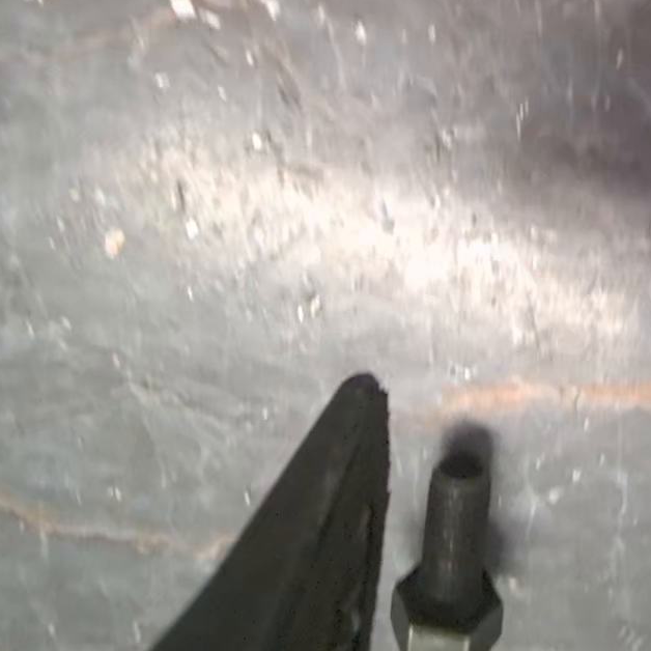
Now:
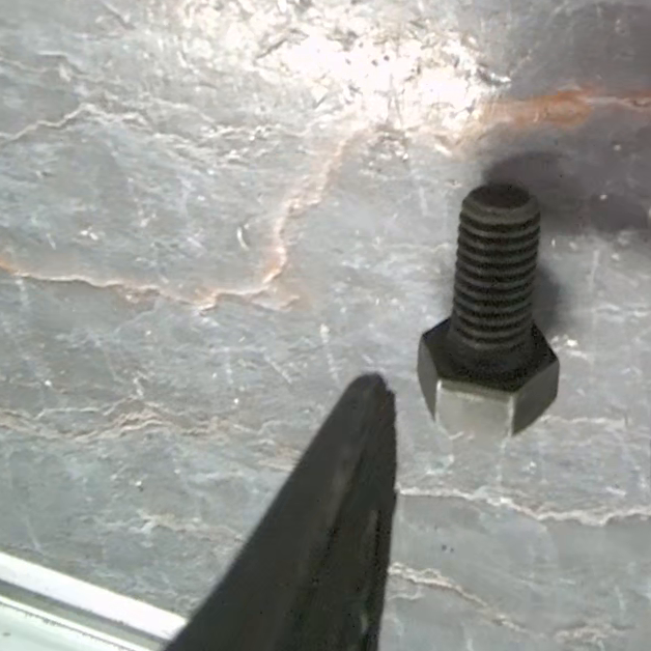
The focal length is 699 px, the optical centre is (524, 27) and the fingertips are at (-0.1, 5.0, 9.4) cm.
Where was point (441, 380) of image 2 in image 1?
[411, 626]
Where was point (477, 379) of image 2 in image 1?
[440, 625]
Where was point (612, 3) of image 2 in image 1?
[545, 323]
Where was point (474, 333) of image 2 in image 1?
[437, 582]
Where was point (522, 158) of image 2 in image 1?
[477, 433]
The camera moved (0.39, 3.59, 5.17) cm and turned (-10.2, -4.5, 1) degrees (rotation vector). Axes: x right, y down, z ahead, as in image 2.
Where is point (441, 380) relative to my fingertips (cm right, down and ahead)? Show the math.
In image 1: (411, 626)
Lens distortion: small, but non-square pixels can throw off triangulation
Depth by eye ≈ 11.1 cm
Right of the camera ≈ -1.3 cm
Down from the camera ≈ 5.3 cm
Offset = (right, down, depth) − fingertips = (-1.3, 5.3, 11.1) − (-0.1, 5.0, 9.4) = (-1.2, 0.3, 1.7) cm
Between the fingers? maybe
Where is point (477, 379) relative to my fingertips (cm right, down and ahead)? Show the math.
In image 1: (440, 625)
Lens distortion: small, but non-square pixels can throw off triangulation
Depth by eye ≈ 11.2 cm
Right of the camera ≈ -0.8 cm
Down from the camera ≈ 5.3 cm
Offset = (right, down, depth) − fingertips = (-0.8, 5.3, 11.2) − (-0.1, 5.0, 9.4) = (-0.7, 0.3, 1.8) cm
Between the fingers? maybe
